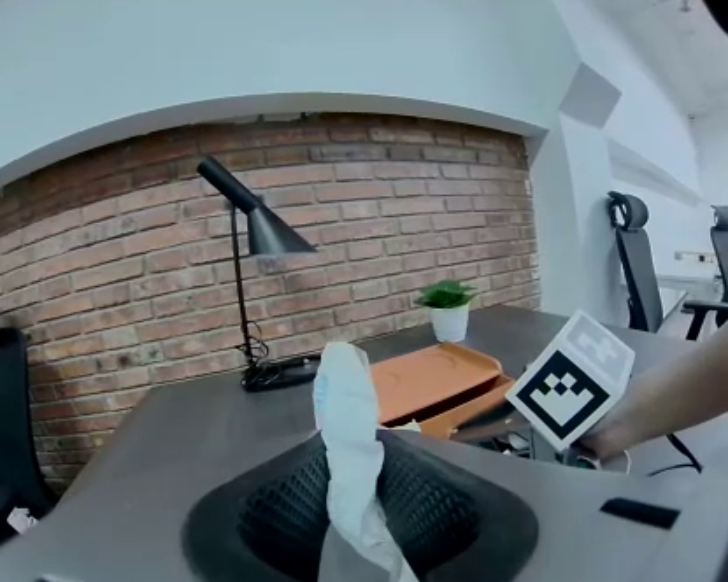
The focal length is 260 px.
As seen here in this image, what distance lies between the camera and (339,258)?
763 millimetres

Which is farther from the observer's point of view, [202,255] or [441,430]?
[202,255]

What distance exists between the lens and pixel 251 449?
14.05 inches

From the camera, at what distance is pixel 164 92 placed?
44.8 cm

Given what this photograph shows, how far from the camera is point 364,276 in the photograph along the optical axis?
79.2 centimetres

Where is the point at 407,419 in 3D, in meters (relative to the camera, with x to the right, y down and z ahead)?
(0.056, 0.163, 0.311)

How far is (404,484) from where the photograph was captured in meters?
0.082

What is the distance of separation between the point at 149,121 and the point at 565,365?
88.4cm

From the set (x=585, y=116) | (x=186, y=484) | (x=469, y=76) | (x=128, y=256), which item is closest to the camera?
(x=186, y=484)

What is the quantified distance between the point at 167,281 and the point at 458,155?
3.334 ft

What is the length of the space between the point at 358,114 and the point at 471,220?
0.525 meters

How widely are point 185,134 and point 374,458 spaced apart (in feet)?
2.831

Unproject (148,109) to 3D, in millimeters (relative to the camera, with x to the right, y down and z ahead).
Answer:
(-498, -426, 443)

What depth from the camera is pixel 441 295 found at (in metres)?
0.654

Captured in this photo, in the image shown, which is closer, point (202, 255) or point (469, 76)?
point (202, 255)

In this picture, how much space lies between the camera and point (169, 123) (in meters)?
0.520

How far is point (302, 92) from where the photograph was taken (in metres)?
0.555

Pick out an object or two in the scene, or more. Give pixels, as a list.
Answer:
- tissue (353, 458)
